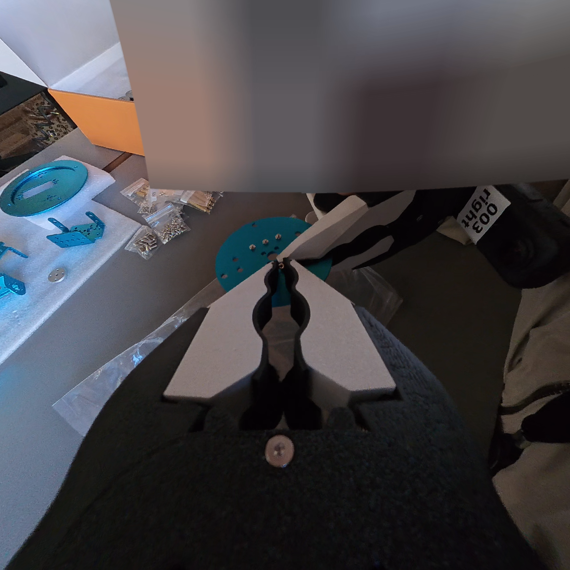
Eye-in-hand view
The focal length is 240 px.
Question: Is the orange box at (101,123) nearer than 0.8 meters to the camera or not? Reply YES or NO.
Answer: YES

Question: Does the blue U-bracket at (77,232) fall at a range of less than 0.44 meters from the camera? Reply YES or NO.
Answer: YES

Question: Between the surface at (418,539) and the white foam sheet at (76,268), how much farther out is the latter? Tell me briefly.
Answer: The white foam sheet at (76,268) sits 0.259 meters further back.

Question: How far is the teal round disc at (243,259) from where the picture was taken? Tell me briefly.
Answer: Looks like 0.164 meters.

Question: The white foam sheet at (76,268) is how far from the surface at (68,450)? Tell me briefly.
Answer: 0.200 meters

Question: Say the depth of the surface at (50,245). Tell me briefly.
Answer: It's roughly 0.319 meters from the lens.

